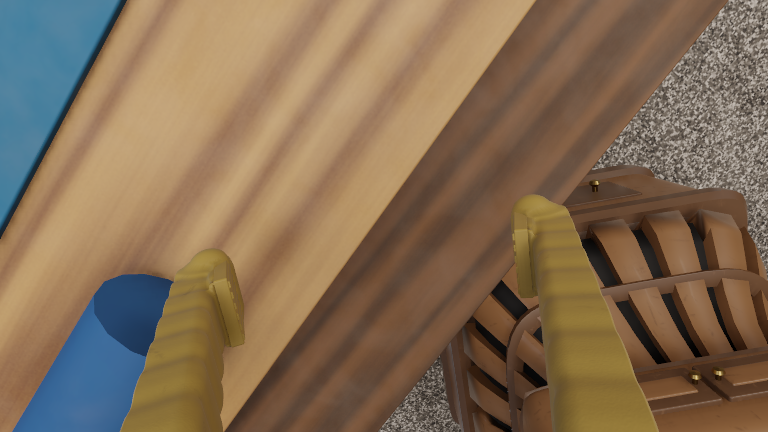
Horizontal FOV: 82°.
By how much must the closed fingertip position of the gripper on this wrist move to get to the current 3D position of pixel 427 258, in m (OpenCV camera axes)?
(0.046, 0.018, 0.186)

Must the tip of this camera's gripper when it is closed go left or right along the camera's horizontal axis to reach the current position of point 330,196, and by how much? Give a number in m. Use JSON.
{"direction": "left", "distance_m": 0.031}

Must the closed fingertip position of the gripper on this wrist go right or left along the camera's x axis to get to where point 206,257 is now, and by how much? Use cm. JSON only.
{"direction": "left", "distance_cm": 8.0}

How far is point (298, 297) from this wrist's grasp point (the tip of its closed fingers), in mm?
107

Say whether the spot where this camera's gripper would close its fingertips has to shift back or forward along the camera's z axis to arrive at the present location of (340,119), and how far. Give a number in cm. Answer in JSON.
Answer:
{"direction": "forward", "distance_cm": 5.4}

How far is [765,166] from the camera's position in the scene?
1.05 metres

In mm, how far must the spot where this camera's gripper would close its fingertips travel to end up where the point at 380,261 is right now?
187

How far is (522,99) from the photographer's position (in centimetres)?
38.5

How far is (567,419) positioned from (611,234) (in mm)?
650

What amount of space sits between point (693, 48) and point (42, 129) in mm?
1180

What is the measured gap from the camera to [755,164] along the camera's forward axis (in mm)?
1050

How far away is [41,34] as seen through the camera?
0.26 m

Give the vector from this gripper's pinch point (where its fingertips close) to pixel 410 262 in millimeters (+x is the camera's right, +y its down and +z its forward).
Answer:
(30, 22, 187)

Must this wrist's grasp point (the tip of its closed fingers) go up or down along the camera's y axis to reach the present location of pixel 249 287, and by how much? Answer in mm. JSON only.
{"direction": "down", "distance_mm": 29}

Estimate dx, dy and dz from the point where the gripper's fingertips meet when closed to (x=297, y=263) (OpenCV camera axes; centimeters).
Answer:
(-5.6, 1.1, 7.7)

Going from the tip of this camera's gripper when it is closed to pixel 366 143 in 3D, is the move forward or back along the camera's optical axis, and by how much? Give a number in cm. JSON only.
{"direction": "forward", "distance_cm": 5.8}

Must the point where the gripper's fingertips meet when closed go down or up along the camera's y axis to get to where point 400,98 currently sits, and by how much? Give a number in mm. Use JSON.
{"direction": "up", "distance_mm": 97}

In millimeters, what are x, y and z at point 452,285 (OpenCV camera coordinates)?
(66, 67, 427)

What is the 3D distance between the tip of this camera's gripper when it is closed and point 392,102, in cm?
10.9

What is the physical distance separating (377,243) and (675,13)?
0.32m
